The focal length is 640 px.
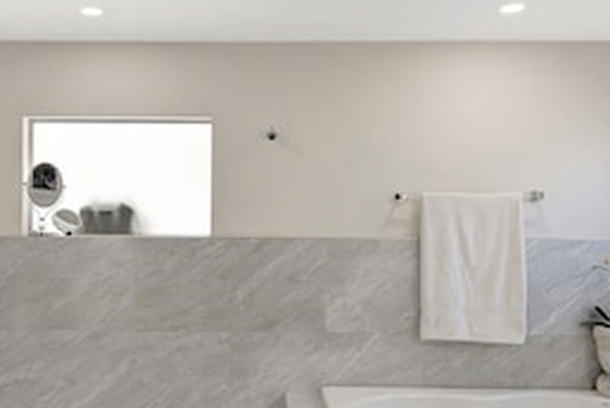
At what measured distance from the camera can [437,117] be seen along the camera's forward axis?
10.5ft

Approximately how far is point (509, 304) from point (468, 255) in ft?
0.96

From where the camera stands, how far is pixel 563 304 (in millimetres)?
3130

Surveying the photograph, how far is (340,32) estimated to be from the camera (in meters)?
3.01

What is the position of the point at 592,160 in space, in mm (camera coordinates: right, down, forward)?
(1340, -193, 3238)

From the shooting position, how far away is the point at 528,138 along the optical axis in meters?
3.23

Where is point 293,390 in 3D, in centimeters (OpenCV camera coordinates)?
(-7, 88, 295)

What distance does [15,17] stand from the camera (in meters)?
2.72

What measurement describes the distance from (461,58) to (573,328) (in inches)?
54.5

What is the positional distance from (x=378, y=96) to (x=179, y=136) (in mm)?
998

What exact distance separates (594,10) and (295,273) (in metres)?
1.67

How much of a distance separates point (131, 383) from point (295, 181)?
49.2 inches

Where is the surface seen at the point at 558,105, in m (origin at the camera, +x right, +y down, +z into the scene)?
(1.18, -0.45, 3.24)

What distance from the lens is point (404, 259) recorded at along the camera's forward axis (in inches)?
122

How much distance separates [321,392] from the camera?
9.47ft

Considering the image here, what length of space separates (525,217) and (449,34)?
3.06 feet

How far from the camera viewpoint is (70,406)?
2.89 meters

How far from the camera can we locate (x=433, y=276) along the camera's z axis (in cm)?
304
